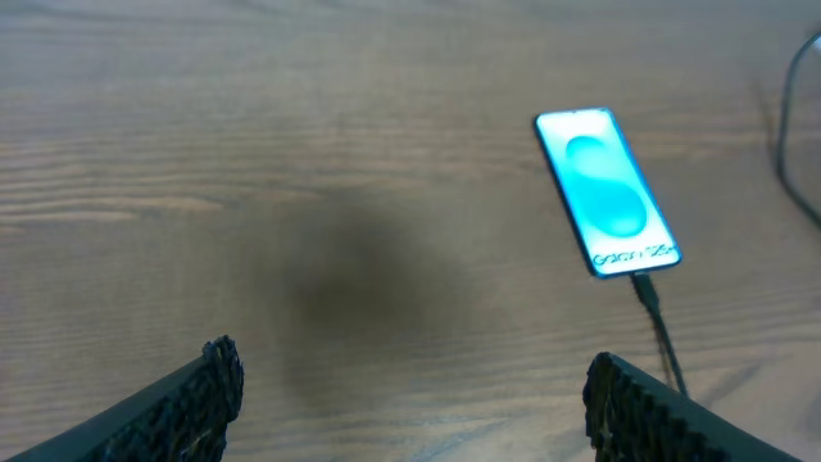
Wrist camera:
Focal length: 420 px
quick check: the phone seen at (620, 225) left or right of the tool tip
Looks like right.

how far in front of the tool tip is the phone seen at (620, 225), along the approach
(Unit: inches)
9.0 in forward.

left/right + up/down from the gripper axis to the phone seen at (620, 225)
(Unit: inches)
It's 6.5 in right and 2.7 in down in the gripper's frame.

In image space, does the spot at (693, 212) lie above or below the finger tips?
In the 2D image, the spot at (693, 212) is above the finger tips.

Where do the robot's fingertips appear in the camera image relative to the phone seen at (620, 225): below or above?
The robot's fingertips appear below the phone seen at (620, 225) in the camera image.

